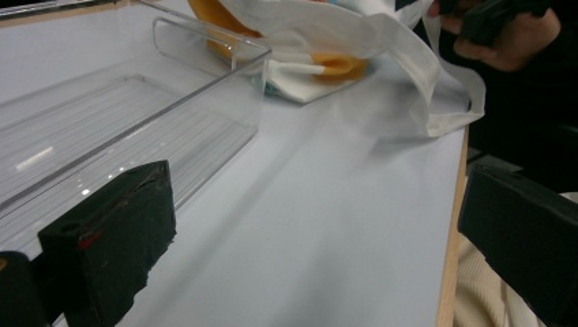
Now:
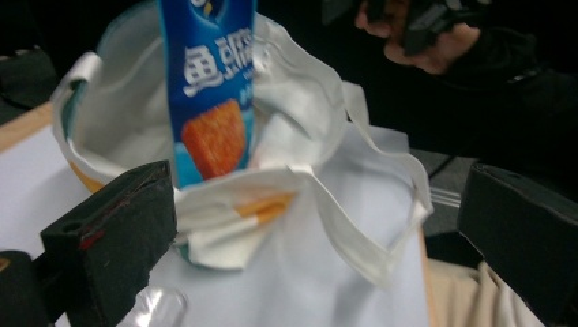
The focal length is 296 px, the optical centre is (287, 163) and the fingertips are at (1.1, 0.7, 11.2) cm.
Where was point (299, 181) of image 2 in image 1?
[369, 49]
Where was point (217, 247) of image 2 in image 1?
[287, 77]
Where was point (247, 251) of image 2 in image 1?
[309, 92]
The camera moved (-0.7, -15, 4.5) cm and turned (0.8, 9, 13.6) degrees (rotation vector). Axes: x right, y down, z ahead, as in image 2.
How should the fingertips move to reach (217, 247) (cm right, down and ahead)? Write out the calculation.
In image 1: (287, 77)
Lens distortion: small
Without the rotation = (287, 77) rotated by (-0.8, -9, -13.6) degrees = (220, 88)
Disparity in y = 88 - 247 = -159 px
Pixels from centre = 88 - 163 = -75 px
Depth = (focal length * move down - pixels from centre * move ahead) / disparity = (296 * (-15) - (-75) * 4.5) / (-159) = (-4440 - (-337.5)) / (-159) = -4102.5 / (-159) = 25.8 cm
Right of the camera = (x - centre x) * depth / focal length = (217 - 287) * 25.8 / 296 = -6.1 cm
Down from the camera = (y - centre y) * depth / focal length = (247 - 163) * 25.8 / 296 = 7.3 cm
From the fingertips = (right, down, depth) - fingertips = (-6.1, 7.3, 25.8) - (1.1, 0.7, 11.2) = (-7.2, 6.6, 14.6) cm
If I closed now, would that point be between the fingertips? no
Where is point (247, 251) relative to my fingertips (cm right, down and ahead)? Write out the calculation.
In image 1: (309, 92)
Lens distortion: small
Without the rotation = (309, 92) rotated by (-0.8, -9, -13.6) degrees = (246, 98)
Disparity in y = 98 - 251 = -153 px
Pixels from centre = 98 - 163 = -65 px
Depth = (focal length * move down - pixels from centre * move ahead) / disparity = (296 * (-15) - (-65) * 4.5) / (-153) = (-4440 - (-292.5)) / (-153) = -4147.5 / (-153) = 27.1 cm
Right of the camera = (x - centre x) * depth / focal length = (247 - 287) * 27.1 / 296 = -3.7 cm
Down from the camera = (y - centre y) * depth / focal length = (251 - 163) * 27.1 / 296 = 8.1 cm
From the fingertips = (right, down, depth) - fingertips = (-3.7, 8.1, 27.1) - (1.1, 0.7, 11.2) = (-4.8, 7.4, 15.9) cm
If I closed now, would that point be between the fingertips? no
